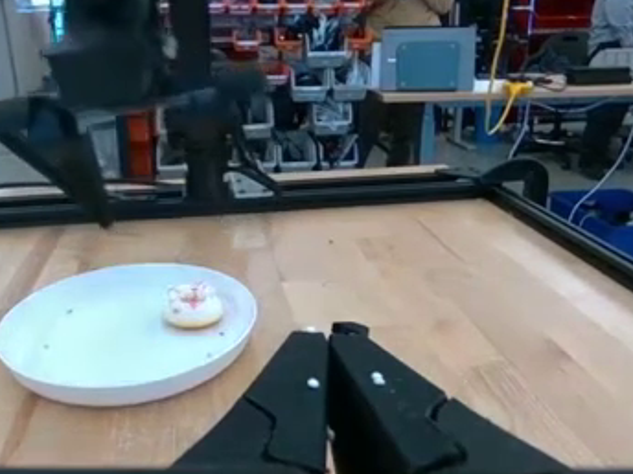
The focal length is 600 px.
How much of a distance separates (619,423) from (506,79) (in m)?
2.31

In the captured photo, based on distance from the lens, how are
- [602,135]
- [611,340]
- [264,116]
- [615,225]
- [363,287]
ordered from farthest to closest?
[602,135], [615,225], [264,116], [363,287], [611,340]

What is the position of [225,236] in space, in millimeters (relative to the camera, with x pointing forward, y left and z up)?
(676, 106, 1)

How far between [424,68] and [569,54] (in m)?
0.77

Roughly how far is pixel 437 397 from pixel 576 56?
2.96 meters

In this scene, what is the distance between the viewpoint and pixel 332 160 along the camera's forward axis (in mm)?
2413

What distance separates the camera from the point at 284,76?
230.7 centimetres

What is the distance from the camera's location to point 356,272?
0.58 metres

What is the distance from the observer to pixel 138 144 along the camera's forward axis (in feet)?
8.14

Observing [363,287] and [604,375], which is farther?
[363,287]

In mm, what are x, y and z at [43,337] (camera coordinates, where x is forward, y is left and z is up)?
(450, 215, -79)

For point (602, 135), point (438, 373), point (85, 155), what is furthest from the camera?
point (602, 135)

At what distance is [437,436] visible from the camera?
2.58 inches

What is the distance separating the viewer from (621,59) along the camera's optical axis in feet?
9.02

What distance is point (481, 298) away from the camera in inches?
21.00

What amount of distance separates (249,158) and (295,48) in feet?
5.47

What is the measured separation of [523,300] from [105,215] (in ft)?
1.16

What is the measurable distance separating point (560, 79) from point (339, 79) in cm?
92.7

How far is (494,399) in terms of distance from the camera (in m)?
0.40

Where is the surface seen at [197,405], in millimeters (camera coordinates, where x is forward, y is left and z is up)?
(384, 78, -110)

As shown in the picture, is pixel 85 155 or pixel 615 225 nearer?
pixel 85 155

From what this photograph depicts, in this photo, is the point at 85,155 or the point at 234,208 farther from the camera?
the point at 234,208

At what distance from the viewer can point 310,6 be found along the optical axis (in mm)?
2287
